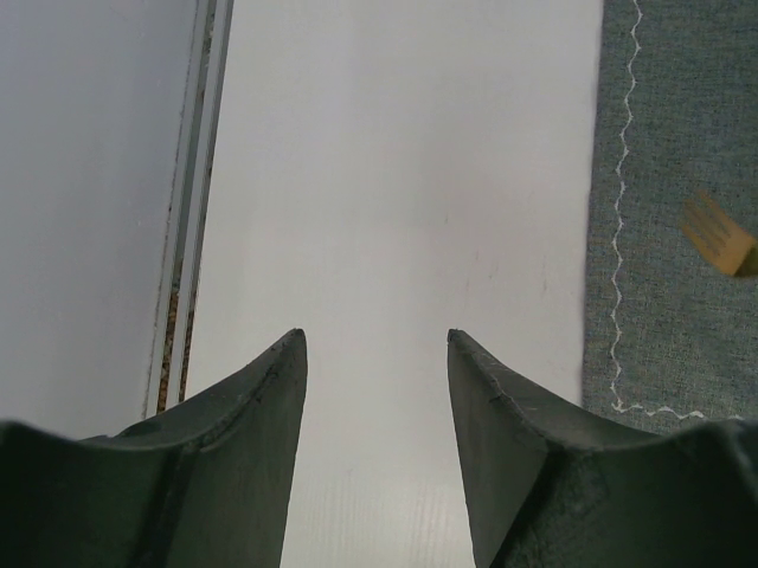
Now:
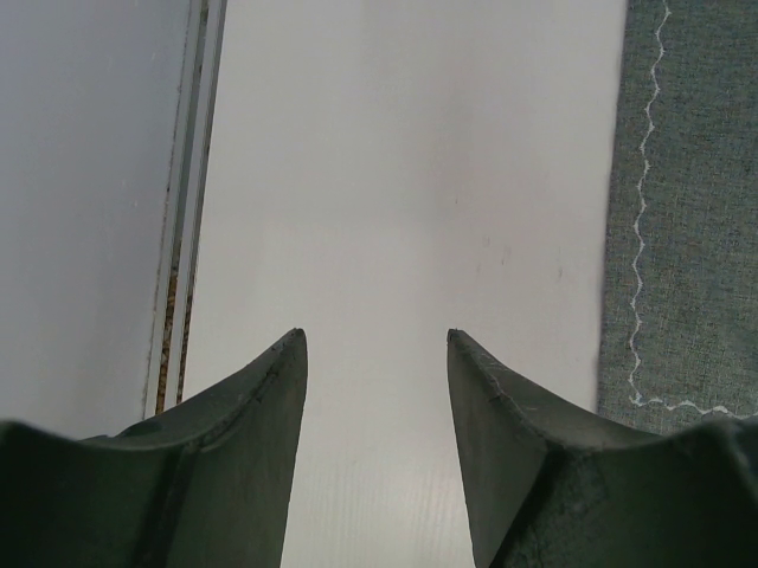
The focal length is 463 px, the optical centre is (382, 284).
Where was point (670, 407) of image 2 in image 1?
[650, 413]
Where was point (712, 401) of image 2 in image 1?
[689, 407]
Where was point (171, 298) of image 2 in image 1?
[171, 314]
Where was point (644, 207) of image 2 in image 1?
[622, 225]
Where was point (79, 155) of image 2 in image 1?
[88, 177]
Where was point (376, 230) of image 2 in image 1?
[370, 247]
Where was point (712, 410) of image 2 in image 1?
[689, 415]
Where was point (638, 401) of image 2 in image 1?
[620, 408]
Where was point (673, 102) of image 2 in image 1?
[645, 128]
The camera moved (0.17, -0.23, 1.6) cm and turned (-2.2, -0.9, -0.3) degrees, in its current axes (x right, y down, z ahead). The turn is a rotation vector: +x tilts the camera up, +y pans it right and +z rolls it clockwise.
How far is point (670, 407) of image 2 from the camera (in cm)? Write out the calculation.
Same point in image 1: (650, 413)
Lens distortion: small
Without the rotation = (650, 413) rotated by (2.2, 0.9, 0.3) degrees = (656, 397)
Shift in x = 656 − 670 = -14 px
Pixels from centre = 656 − 382 = 274 px
Depth = (focal length × move right − pixels from centre × move ahead) / shift = (463 × 0.17 − 274 × 1.6) / (-14) = (78.71 − 438.4) / (-14) = -359.69 / (-14) = 25.7 cm
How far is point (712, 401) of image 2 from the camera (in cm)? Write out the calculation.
Same point in image 1: (689, 407)
Lens distortion: small
Without the rotation = (689, 407) rotated by (2.2, 0.9, 0.3) degrees = (696, 391)
Shift in x = 696 − 712 = -16 px
Pixels from centre = 696 − 382 = 314 px
Depth = (focal length × move right − pixels from centre × move ahead) / shift = (463 × 0.17 − 314 × 1.6) / (-16) = (78.71 − 502.4) / (-16) = -423.69 / (-16) = 26.5 cm
